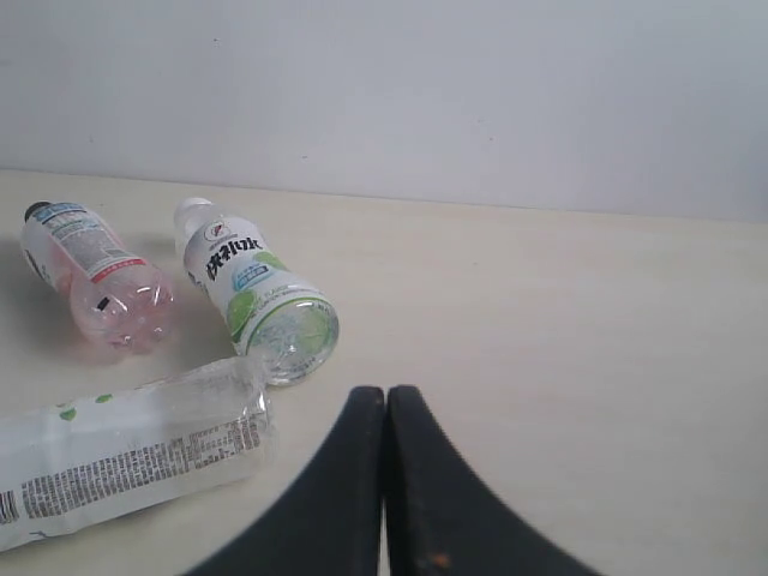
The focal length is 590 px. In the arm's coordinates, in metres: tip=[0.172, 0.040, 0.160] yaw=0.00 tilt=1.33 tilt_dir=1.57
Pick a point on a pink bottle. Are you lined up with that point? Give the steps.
Pink bottle: pixel (97, 276)
Spot straight below the gripper: below the image
Gap right in the image ~ -0.177 m
Gap up in the image ~ 0.236 m
Image right, in the arm's axes = (cos(yaw), sin(yaw)) = (cos(0.00), sin(0.00)) = (1.000, 0.000)
Image up, in the arm's axes = (-sin(yaw), cos(yaw)) = (0.000, 1.000)
Move = gap right * image right + gap up * image up = -0.177 * (1.000, 0.000) + 0.236 * (0.000, 1.000) = (-0.177, 0.236) m
Goal = tip + move = (0.172, 0.040) + (-0.177, 0.236) = (-0.005, 0.276) m
Length of the move = sqrt((-0.177)**2 + 0.236**2) = 0.295 m
Lined up (within 0.02 m)? 0.295 >= 0.02, so no
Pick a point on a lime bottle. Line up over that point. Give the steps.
Lime bottle: pixel (258, 294)
Spot straight below the gripper: below the image
Gap right in the image ~ -0.073 m
Gap up in the image ~ 0.229 m
Image right, in the arm's axes = (cos(yaw), sin(yaw)) = (cos(0.00), sin(0.00)) = (1.000, 0.000)
Image up, in the arm's axes = (-sin(yaw), cos(yaw)) = (0.000, 1.000)
Move = gap right * image right + gap up * image up = -0.073 * (1.000, 0.000) + 0.229 * (0.000, 1.000) = (-0.073, 0.229) m
Goal = tip + move = (0.172, 0.040) + (-0.073, 0.229) = (0.099, 0.269) m
Length of the move = sqrt((-0.073)**2 + 0.229**2) = 0.240 m
Lined up before the move (within 0.02 m)? 0.240 >= 0.02, so no
